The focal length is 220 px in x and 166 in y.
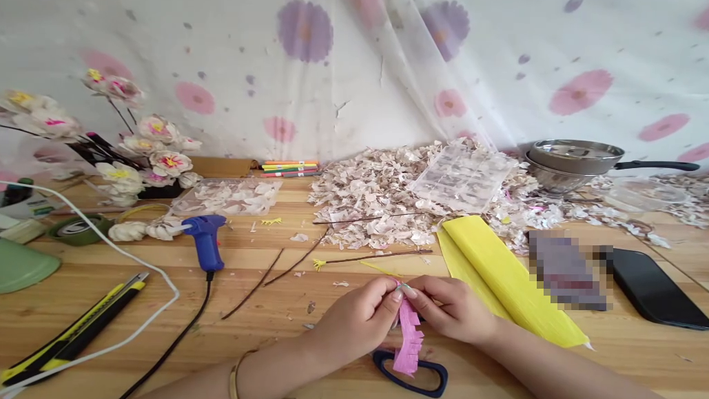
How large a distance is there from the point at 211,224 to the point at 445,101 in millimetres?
509

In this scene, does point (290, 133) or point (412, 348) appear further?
point (290, 133)

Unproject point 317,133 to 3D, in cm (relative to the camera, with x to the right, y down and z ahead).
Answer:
(-8.7, -20.5, 54.3)

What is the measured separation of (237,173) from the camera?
561 mm

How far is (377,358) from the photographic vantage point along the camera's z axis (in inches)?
8.56

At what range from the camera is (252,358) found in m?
0.182

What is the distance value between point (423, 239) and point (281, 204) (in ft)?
1.012

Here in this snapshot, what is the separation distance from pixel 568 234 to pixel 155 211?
0.844 metres

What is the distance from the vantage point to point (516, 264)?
30.3cm

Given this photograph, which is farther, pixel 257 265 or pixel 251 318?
pixel 257 265

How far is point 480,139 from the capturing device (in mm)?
490

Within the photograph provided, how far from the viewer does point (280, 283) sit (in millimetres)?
307

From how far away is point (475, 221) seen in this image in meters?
0.378

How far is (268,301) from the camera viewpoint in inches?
11.18

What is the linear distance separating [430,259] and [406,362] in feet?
0.621

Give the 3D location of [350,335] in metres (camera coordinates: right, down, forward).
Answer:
(-0.004, 0.166, 0.182)

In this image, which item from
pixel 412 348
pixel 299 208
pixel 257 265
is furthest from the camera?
pixel 299 208

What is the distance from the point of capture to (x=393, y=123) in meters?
0.510

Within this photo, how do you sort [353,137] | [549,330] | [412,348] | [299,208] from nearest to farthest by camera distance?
[412,348], [549,330], [299,208], [353,137]

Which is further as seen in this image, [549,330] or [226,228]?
[226,228]

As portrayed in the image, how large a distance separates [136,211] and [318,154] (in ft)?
1.398

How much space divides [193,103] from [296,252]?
48.4cm

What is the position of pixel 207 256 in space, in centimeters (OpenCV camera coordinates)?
(-21.9, 11.4, 32.0)
